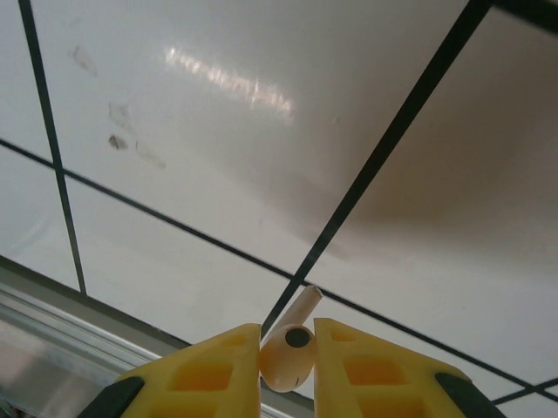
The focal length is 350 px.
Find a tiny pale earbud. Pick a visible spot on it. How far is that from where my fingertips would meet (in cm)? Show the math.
Where the fingertips would meet: pixel (286, 339), depth: about 9.3 cm
Tiny pale earbud: pixel (288, 356), depth: about 8.5 cm
Forward = object depth - fingertip depth = 8.5 - 9.3 = -0.8 cm
Right of the fingertips: about 0.0 cm
Down from the fingertips: about 0.1 cm
Total distance = sqrt(forward^2 + right^2 + down^2) = sqrt((-0.8)^2 + 0.0^2 + 0.1^2) = 0.8 cm
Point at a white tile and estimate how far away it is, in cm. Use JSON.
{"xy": [250, 108], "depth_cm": 8.9}
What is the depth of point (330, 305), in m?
0.13
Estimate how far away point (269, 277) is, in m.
0.13
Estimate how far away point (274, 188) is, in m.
0.10
